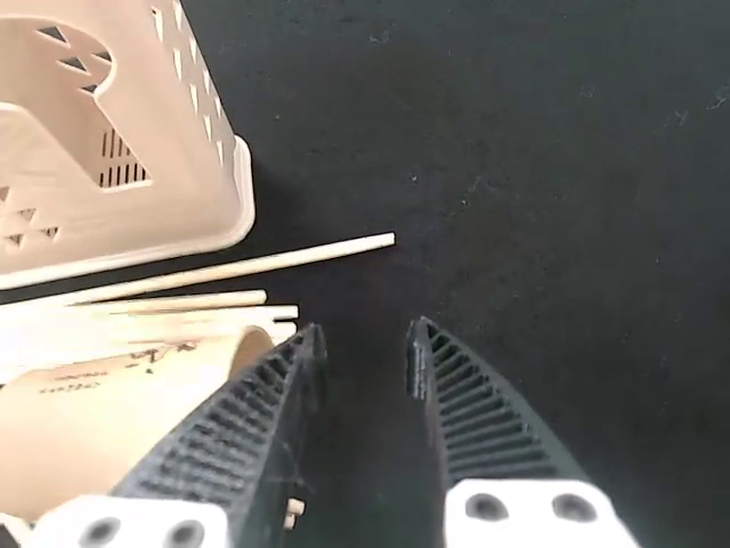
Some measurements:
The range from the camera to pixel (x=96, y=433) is 150 mm.
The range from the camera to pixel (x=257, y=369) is 115 mm.
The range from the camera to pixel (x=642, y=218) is 236 mm.
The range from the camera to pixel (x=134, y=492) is 83 mm.
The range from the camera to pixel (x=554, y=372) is 211 mm.
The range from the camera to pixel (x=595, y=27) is 289 mm.
